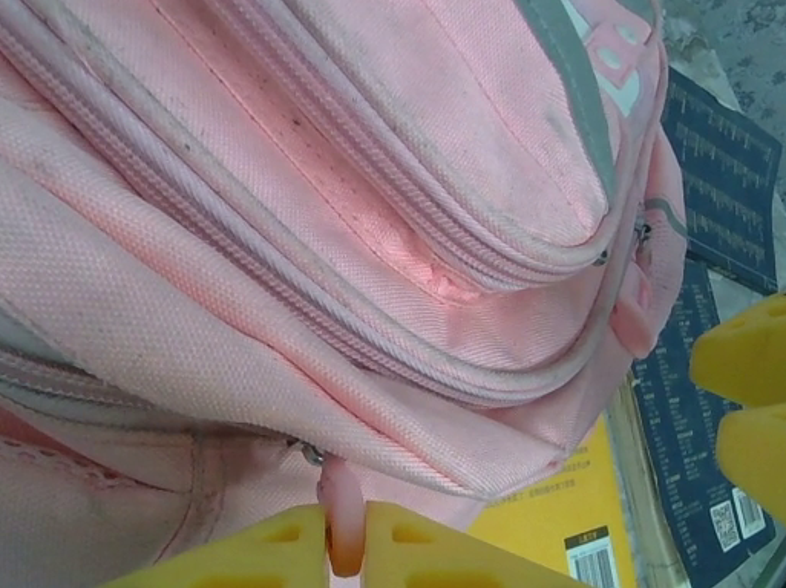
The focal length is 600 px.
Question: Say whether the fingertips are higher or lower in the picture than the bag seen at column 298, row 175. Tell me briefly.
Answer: The fingertips are lower in the picture.

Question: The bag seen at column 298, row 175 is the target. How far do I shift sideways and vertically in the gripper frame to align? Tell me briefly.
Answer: It's 9 mm left and 45 mm up.

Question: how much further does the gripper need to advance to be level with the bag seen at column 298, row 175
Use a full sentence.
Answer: The remaining forward travel before the fingers are even with the bag seen at column 298, row 175 is 49 mm.

